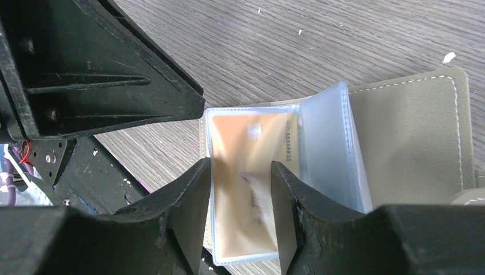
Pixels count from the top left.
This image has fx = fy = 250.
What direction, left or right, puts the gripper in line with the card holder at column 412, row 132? Hmm, right.
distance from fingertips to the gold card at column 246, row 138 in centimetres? It measures 1.8 cm.
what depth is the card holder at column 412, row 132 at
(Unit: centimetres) Depth: 13.2 cm.
